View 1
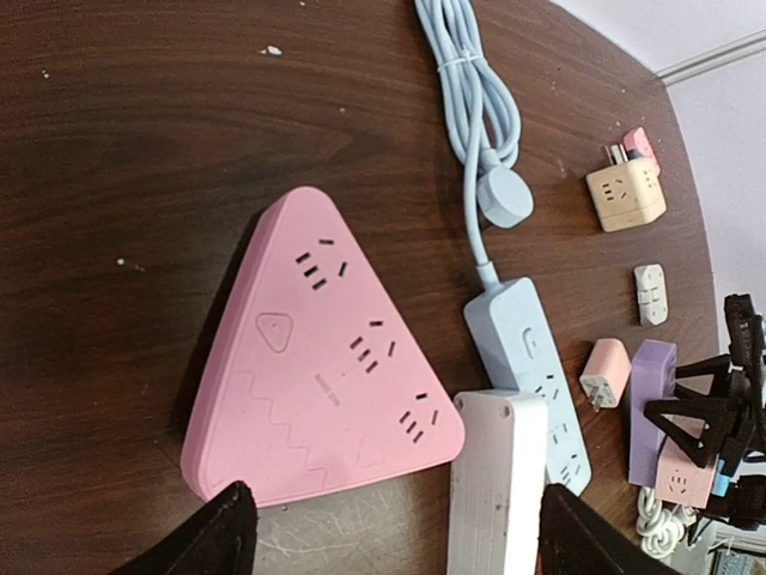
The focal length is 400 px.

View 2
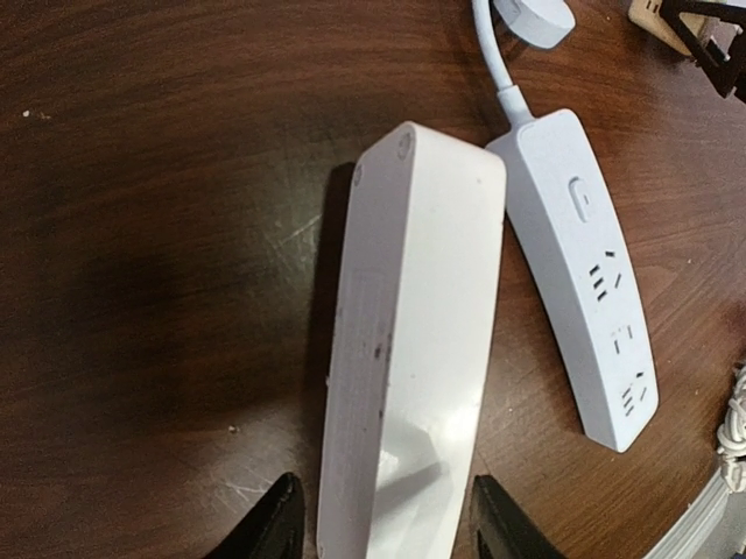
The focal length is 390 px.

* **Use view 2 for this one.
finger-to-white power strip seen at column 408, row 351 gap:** 39 mm.
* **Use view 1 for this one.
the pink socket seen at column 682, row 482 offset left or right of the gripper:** 270 mm right.
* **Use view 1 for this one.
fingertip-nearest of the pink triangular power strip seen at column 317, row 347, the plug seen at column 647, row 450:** The pink triangular power strip.
